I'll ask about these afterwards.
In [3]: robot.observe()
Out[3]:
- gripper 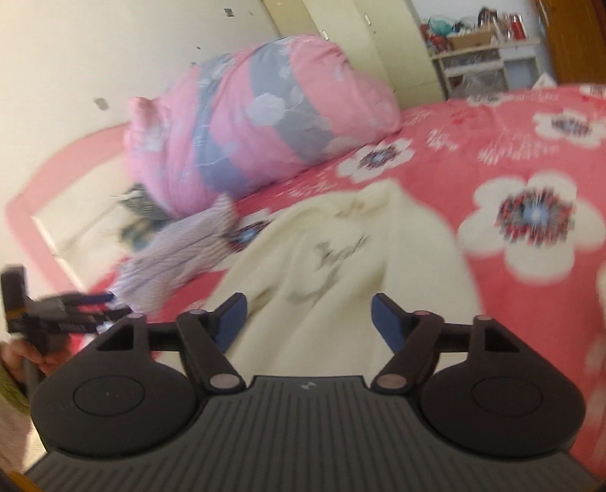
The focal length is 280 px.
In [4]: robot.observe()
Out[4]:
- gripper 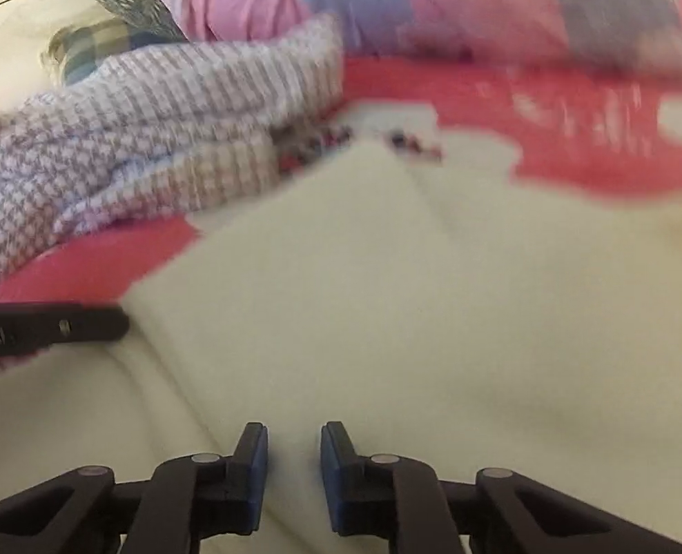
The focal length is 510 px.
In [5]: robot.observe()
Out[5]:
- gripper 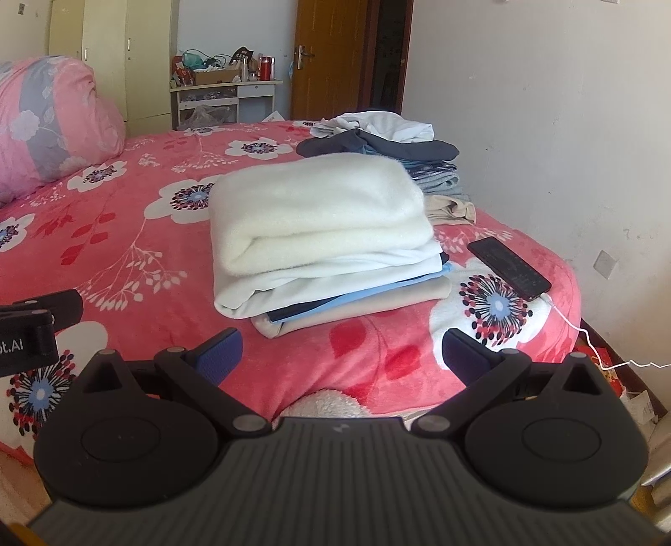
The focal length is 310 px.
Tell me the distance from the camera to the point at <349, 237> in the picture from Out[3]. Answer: 18.7in
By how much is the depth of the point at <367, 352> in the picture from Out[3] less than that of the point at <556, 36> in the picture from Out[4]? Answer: 8.8in
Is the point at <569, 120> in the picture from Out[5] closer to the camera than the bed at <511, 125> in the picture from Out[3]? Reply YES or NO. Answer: NO
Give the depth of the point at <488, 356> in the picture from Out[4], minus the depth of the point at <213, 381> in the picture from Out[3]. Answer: 5.4in
